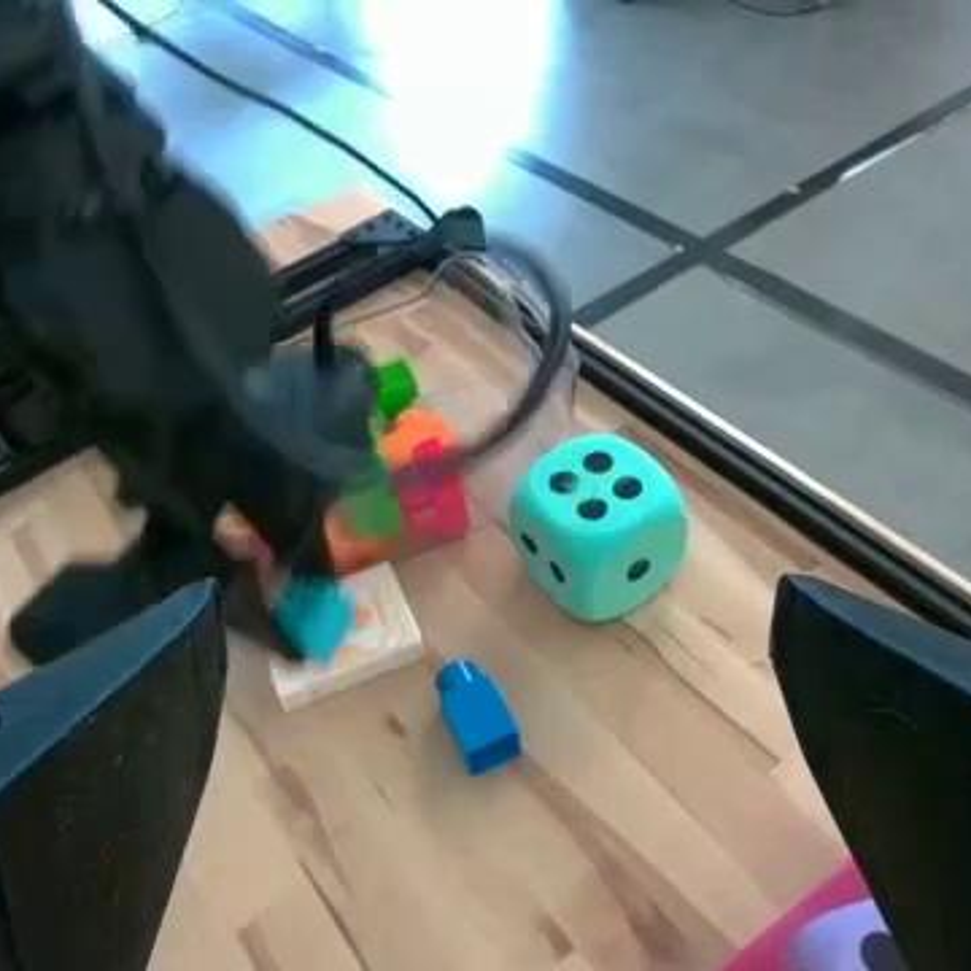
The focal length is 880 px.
which way from the light-blue block at (x=594, y=508) are the jaws in the image, right or left?
a) right
b) left
b) left
Express, in the camera's frame, the shift needed to bring the blue block at (x=476, y=710) to the location of the light-blue block at (x=594, y=508): left/right, up/down, forward/back.
a) 7 cm to the left, then 11 cm down, then 3 cm forward
b) 7 cm to the right, then 11 cm up, then 3 cm forward
c) 7 cm to the right, then 11 cm down, then 3 cm forward
d) 7 cm to the left, then 11 cm up, then 3 cm forward
b) 7 cm to the right, then 11 cm up, then 3 cm forward
